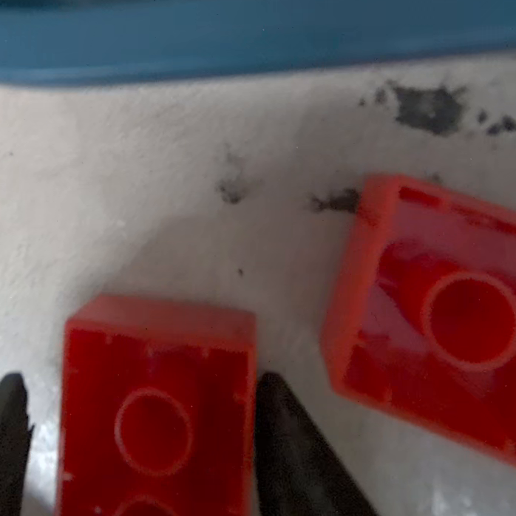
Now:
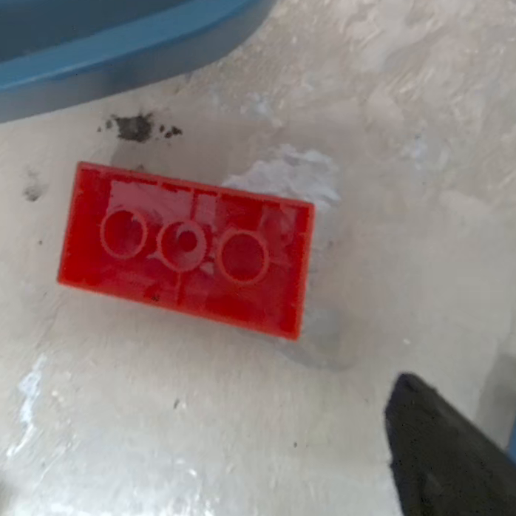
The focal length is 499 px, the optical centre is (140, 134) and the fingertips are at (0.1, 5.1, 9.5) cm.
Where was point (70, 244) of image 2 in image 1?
[356, 319]
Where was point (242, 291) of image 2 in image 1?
out of view
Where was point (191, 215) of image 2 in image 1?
out of view
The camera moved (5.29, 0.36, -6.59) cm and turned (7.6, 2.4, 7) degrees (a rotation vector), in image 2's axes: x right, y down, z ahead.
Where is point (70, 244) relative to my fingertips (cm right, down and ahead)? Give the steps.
In image 1: (356, 319)
Lens distortion: small
Corrected for the turn = (356, 319) rotated by (-7.6, -2.4, -7) degrees = (369, 366)
Shift in x = 369 - 70 = 299 px
Pixels from centre = 369 - 140 = 229 px
Depth = (focal length × move right - pixels from centre × move ahead) / shift = (499 × 5.29 - 229 × (-6.59)) / 299 = (2639.71 - (-1509.11)) / 299 = 4148.82 / 299 = 13.9 cm
Right of the camera ≈ -1.9 cm
Down from the camera ≈ 2.9 cm
From the fingertips = (right, down, depth) - fingertips = (-1.9, 2.9, 13.9) - (0.1, 5.1, 9.5) = (-2.0, -2.2, 4.4) cm
Would closing now pinch that exact spot? no
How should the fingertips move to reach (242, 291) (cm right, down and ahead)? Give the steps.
In image 1: out of view, so can't triangulate
Depth by eye ≈ 13.2 cm
Right of the camera ≈ 2.7 cm
Down from the camera ≈ 3.9 cm
From the fingertips = (right, down, depth) - fingertips = (2.7, 3.9, 13.2) - (0.1, 5.1, 9.5) = (2.6, -1.2, 3.7) cm
Would closing now pinch that exact spot? no
